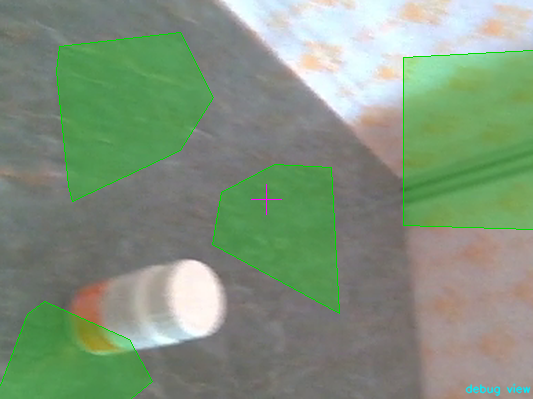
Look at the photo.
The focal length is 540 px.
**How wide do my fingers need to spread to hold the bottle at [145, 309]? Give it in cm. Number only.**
4.3

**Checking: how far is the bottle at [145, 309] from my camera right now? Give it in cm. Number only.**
27.7

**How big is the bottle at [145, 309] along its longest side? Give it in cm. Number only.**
9.0

